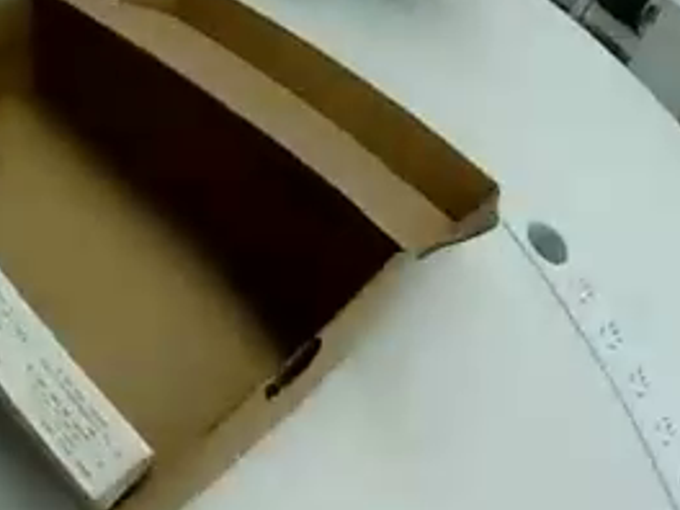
Compare the depth of the spot at pixel (6, 374) and the spot at pixel (346, 374). Which is farther?
Answer:
The spot at pixel (346, 374).
distance camera the spot at pixel (624, 421)
Answer:
13.1 inches.
Quick one: depth of the box at pixel (145, 230)?
Answer:
11.5 inches.
Is the spot at pixel (614, 475) less than 6 inches away from where the picture was taken? (yes/no)
Answer:
No.
